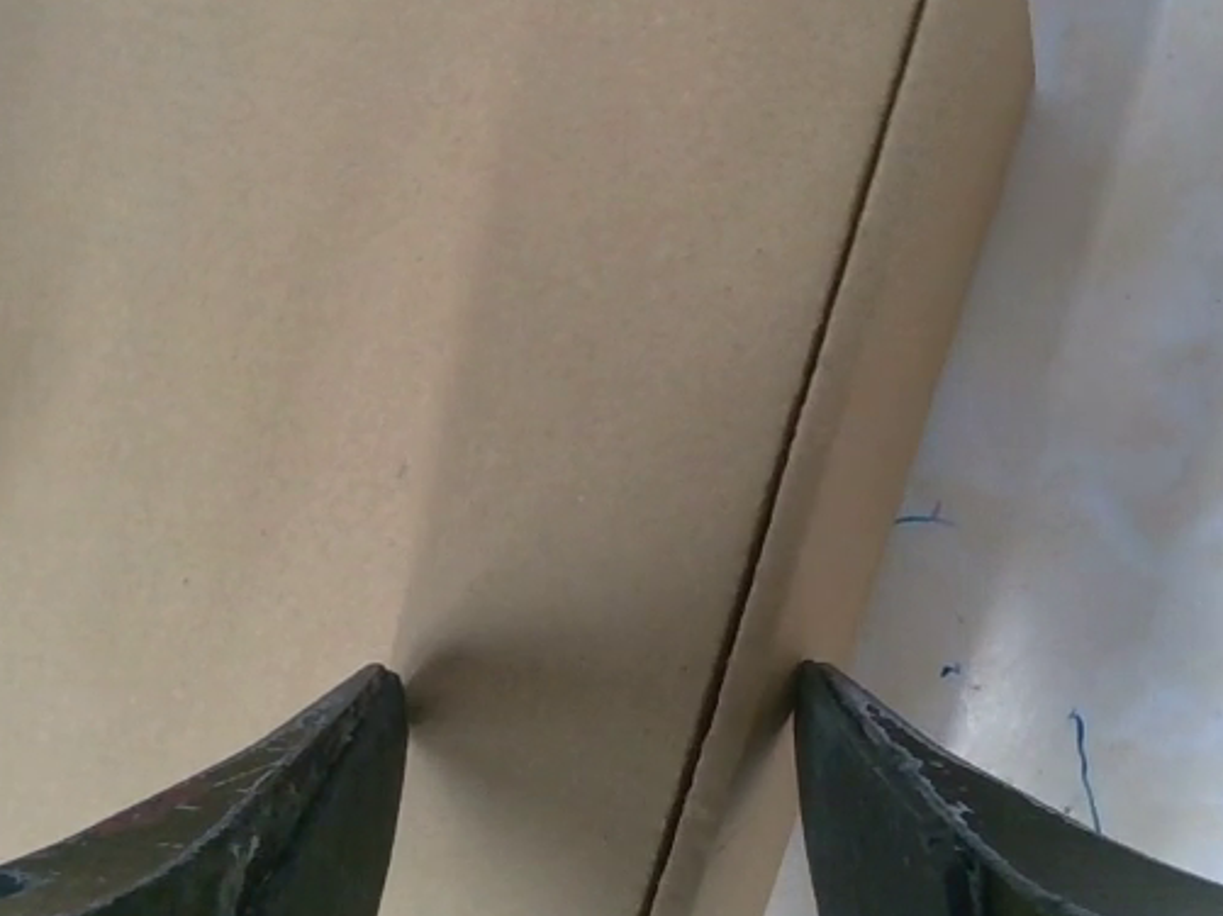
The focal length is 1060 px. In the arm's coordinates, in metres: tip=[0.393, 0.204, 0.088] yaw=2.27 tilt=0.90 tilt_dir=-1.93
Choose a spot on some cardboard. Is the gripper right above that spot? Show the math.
Cardboard: at (320, 313)
Going straight down, the gripper lands at: (598, 685)
Error right in the picture ≈ -0.047 m
Error up in the picture ≈ 0.053 m
Picture right, in the arm's axes = (cos(yaw), sin(yaw)) = (cos(2.27), sin(2.27)) = (-0.644, 0.765)
Picture up, in the arm's axes = (-sin(yaw), cos(yaw)) = (-0.765, -0.644)
Move = error right · picture right + error up · picture up = -0.047 · (-0.644, 0.765) + 0.053 · (-0.765, -0.644) = (-0.010, -0.070) m
Goal = tip + move = (0.393, 0.204) + (-0.010, -0.070) = (0.383, 0.134) m
Distance to move = √((-0.010)² + (-0.070)²) = 0.071 m
Lined up (within 0.02 m)? 0.071 ≥ 0.02, so no
